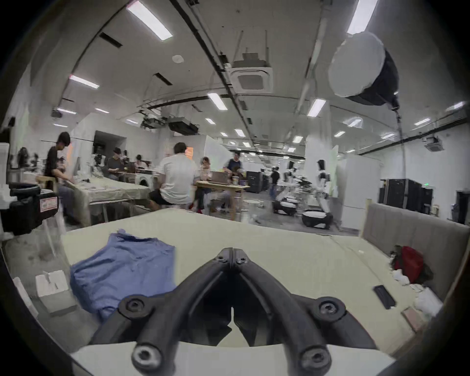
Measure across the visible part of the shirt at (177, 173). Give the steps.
True size ≈ 64.5 cm
Opposite edges: (174, 154), (184, 203)
Size in the image = √((184 - 174)² + (203 - 154)²) = 50 px
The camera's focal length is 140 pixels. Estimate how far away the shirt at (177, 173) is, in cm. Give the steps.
Distance from the camera = focal length × true size / size in the image = 140 × 64.5 / 50 = 180.6 cm
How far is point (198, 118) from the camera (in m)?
7.503
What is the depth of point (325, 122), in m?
4.939
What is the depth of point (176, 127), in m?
6.368
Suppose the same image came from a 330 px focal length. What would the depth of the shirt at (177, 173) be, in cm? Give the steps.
Distance from the camera = focal length × true size / size in the image = 330 × 64.5 / 50 = 425.7 cm
